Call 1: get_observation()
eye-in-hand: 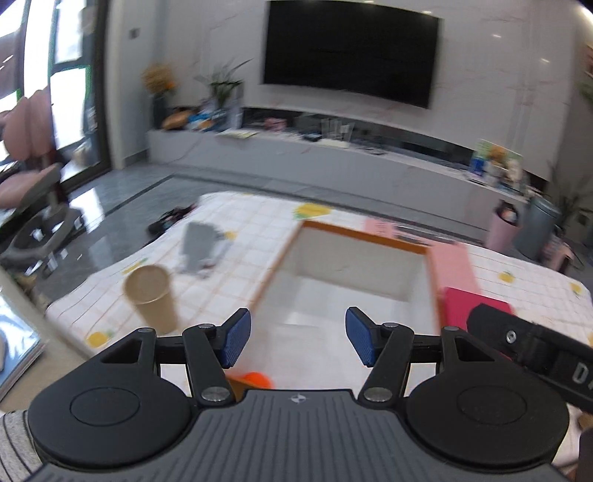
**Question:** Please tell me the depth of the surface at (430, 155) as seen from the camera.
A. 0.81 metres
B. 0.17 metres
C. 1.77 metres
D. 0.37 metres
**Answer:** C

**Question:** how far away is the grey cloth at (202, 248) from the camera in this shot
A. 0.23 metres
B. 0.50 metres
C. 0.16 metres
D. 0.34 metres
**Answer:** B

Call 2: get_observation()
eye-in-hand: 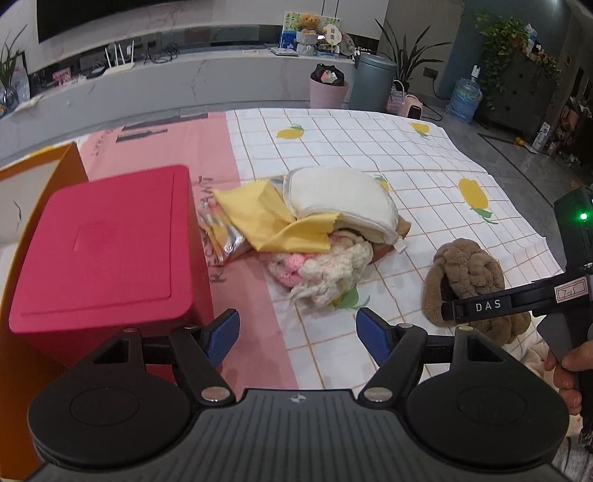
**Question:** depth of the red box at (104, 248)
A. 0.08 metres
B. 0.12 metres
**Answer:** B

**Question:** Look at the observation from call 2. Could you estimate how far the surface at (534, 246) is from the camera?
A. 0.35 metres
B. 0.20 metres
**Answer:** A

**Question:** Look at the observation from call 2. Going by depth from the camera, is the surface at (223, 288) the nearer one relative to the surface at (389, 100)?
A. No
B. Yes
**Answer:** B

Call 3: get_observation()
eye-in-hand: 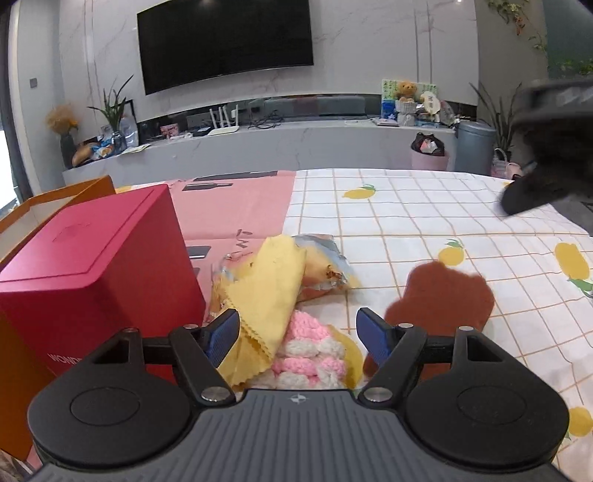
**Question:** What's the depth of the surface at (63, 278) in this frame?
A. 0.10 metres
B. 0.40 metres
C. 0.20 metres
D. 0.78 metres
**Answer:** A

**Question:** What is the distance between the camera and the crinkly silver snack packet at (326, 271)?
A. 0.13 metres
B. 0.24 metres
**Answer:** B

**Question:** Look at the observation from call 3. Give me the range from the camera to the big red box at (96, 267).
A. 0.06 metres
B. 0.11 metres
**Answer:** B

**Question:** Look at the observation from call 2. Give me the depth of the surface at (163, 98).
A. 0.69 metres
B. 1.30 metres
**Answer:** B

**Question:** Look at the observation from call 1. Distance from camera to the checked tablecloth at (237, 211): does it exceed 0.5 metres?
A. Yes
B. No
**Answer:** A

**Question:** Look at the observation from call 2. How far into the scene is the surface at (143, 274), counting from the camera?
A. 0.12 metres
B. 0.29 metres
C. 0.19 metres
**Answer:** A

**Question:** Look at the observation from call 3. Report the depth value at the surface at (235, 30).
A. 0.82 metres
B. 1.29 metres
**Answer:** B

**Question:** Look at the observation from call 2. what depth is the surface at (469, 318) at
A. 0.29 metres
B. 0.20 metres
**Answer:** B

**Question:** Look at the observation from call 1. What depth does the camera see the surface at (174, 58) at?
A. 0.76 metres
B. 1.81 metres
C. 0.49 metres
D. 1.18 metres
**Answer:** B

